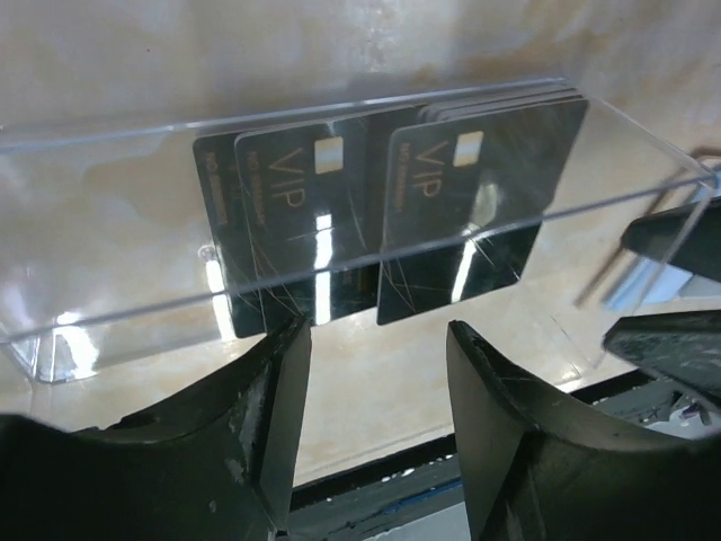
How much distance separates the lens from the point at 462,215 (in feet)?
0.56

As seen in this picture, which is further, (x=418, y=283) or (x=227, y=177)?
(x=418, y=283)

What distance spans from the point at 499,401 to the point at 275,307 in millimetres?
115

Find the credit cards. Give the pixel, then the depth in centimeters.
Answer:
(477, 203), 16.9 centimeters

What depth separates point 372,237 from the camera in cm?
16.3

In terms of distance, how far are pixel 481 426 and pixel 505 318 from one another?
175 mm

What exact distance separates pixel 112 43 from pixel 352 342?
15.2 cm

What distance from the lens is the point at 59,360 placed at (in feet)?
0.56

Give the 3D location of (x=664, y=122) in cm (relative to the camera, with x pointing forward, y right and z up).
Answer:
(19.5, 12.5, 6.1)

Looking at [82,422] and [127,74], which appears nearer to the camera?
[127,74]

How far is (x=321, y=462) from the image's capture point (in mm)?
308

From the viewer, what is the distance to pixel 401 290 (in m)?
0.20

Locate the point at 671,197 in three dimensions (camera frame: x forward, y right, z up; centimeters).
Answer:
(22.9, 15.1, 3.5)

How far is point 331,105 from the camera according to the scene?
139 mm

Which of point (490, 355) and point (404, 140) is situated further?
point (404, 140)

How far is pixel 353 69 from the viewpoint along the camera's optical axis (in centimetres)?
13.4

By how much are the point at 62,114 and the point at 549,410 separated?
124 millimetres

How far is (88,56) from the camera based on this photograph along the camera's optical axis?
0.11 m
